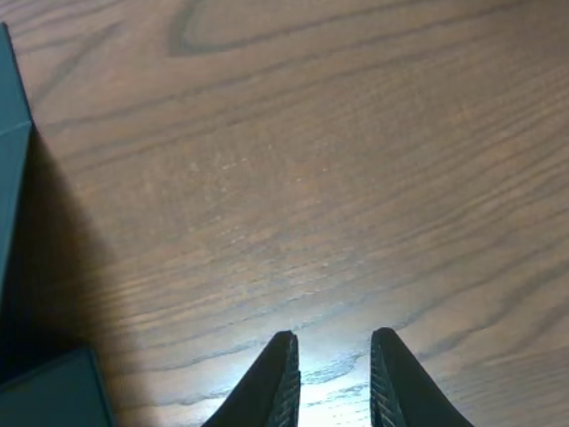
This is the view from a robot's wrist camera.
what is distance between point (274, 37) and point (388, 188)
(Unit: centimetres)
Answer: 12.3 cm
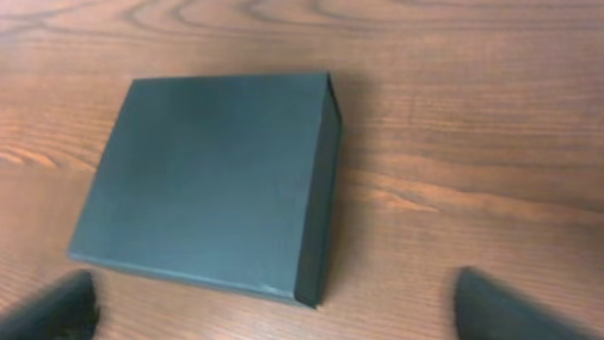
what is distance between point (511, 18) and point (148, 258)
(Unit: centimetres)
Answer: 40.7 cm
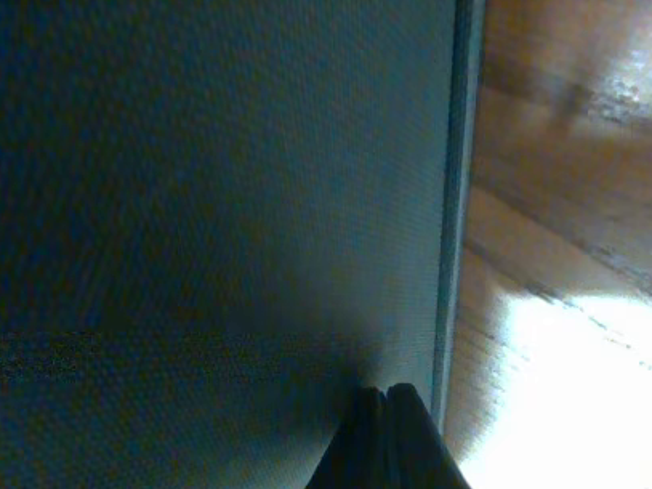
what is distance between point (635, 472) and point (326, 0)
(Unit: centimetres)
Answer: 10.1 cm
